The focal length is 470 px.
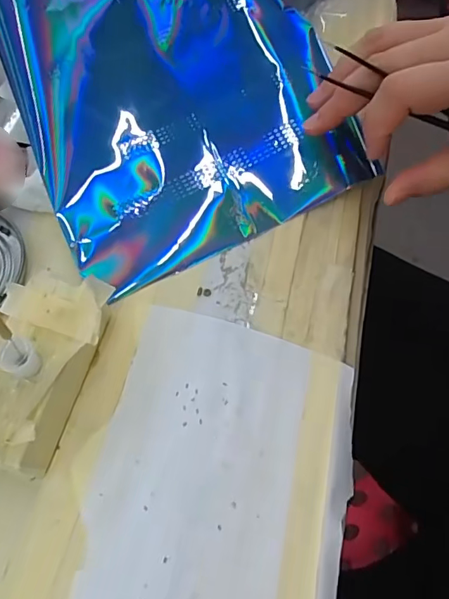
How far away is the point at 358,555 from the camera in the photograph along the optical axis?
49.8 cm

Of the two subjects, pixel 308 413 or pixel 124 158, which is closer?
pixel 308 413

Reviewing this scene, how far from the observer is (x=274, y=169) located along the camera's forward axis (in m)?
0.272

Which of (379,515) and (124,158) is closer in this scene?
(124,158)

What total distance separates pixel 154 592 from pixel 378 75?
0.251 metres

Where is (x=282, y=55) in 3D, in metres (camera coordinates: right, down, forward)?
(0.037, -0.154, 0.276)

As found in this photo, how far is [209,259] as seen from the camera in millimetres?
262

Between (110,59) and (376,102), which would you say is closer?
(376,102)

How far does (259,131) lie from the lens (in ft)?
0.900

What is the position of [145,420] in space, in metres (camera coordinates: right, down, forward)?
(-0.037, 0.055, 0.231)

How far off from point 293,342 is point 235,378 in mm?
35

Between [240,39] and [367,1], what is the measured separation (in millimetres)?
122

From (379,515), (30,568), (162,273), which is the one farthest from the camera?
(379,515)

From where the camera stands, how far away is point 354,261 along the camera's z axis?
263 millimetres

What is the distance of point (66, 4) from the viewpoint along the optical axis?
283 millimetres

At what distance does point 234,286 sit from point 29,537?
5.71 inches

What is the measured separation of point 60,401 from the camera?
0.768 ft

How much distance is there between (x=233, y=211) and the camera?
0.269 m

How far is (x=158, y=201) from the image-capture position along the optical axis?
0.877 ft

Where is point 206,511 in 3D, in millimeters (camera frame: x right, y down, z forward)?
(-8, 89, 218)

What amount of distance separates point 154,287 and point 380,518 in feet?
1.243

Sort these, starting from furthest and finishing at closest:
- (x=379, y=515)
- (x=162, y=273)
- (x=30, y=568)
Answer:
(x=379, y=515) → (x=162, y=273) → (x=30, y=568)
